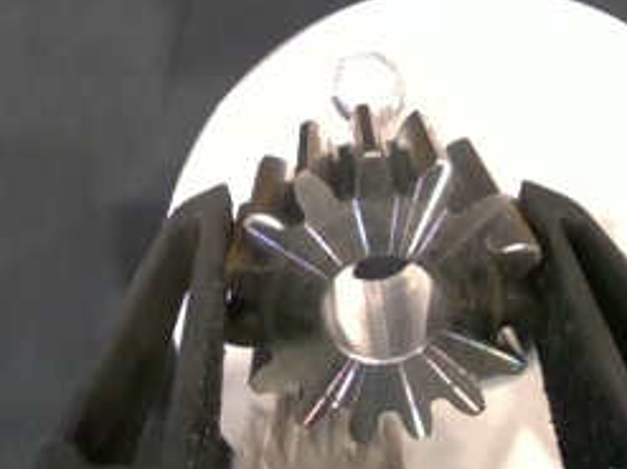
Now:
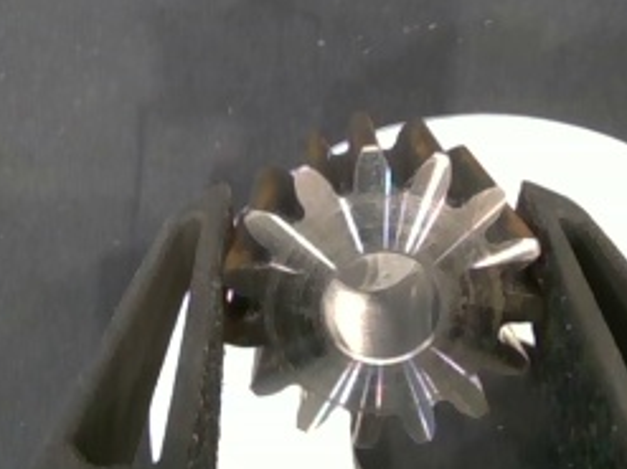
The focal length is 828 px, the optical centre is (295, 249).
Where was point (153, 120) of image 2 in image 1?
out of view
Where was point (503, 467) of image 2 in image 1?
hidden
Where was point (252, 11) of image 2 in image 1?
out of view
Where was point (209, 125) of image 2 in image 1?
out of view
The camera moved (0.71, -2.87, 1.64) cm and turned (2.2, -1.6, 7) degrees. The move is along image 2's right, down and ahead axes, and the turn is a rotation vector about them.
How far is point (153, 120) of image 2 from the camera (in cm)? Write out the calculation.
Same point in image 1: out of view, so can't triangulate
Depth ≈ 16.9 cm
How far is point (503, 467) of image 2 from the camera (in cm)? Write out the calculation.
Same point in image 1: hidden, so can't triangulate
Depth ≈ 18.1 cm
